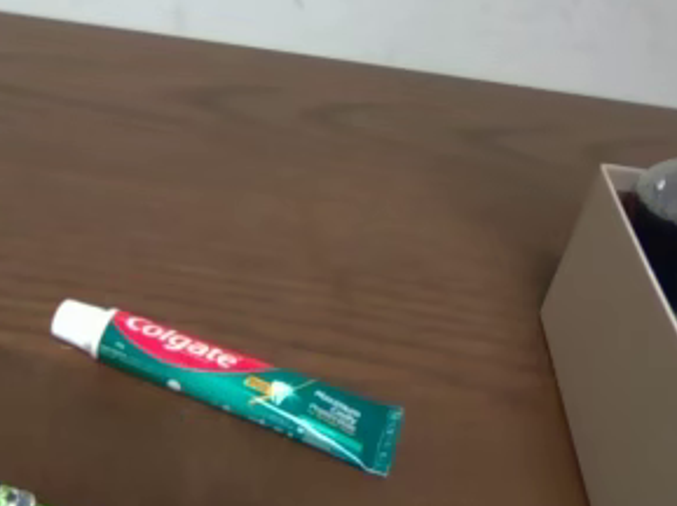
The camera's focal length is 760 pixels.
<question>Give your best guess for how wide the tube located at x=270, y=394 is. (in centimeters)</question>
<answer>2.2</answer>
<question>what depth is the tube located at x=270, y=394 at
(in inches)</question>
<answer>11.7</answer>
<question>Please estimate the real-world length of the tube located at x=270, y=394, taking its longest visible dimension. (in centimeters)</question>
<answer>14.5</answer>
